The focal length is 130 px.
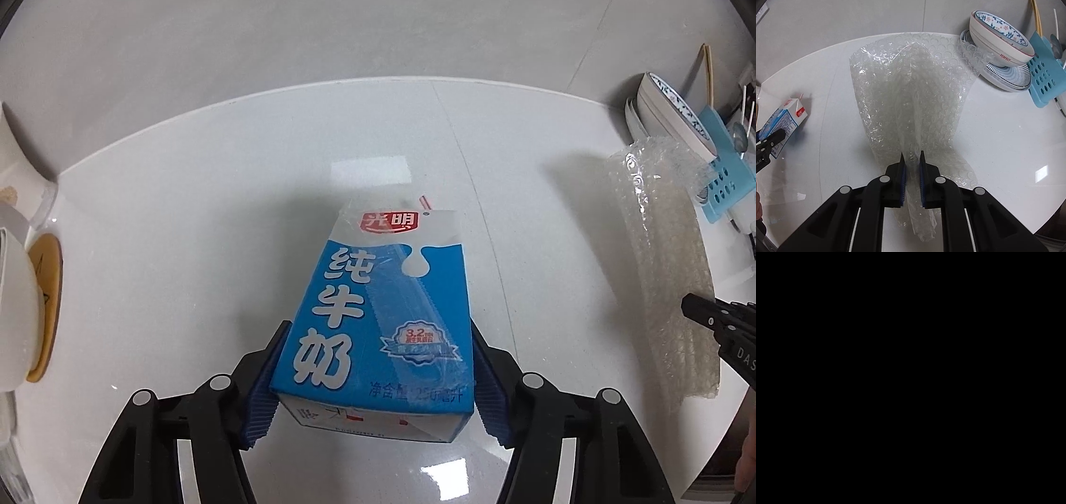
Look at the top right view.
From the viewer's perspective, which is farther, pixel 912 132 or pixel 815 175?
pixel 815 175

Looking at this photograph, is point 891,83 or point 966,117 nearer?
point 891,83

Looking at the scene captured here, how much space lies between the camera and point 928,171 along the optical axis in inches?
3.43

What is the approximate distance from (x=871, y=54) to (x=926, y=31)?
20.3cm

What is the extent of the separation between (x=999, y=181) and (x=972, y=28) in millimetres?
279

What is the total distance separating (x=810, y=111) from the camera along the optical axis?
0.653 feet

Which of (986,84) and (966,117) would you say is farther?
(986,84)

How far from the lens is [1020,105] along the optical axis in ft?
0.67

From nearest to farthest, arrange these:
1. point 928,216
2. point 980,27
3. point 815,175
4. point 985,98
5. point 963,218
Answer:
point 963,218 → point 928,216 → point 980,27 → point 815,175 → point 985,98

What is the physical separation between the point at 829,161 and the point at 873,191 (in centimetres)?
15.8

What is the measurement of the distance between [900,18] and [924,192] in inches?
12.56

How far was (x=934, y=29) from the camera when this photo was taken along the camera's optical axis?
0.25 m

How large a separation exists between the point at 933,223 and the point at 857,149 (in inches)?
5.79

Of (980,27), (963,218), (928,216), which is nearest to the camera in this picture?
(963,218)

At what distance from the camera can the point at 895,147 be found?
13.0cm

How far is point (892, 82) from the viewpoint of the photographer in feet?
0.45

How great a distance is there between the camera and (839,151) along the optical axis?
0.18 m

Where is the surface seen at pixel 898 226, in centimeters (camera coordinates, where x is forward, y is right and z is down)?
(14.8, -2.0, 15.1)

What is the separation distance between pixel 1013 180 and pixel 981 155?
93 millimetres

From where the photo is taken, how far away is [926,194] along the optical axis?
0.228 ft

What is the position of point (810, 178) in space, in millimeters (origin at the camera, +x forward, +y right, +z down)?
(164, -182, 96)

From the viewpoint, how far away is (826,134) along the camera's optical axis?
187mm

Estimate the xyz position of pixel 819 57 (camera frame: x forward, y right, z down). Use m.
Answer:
(0.243, -0.249, -0.183)
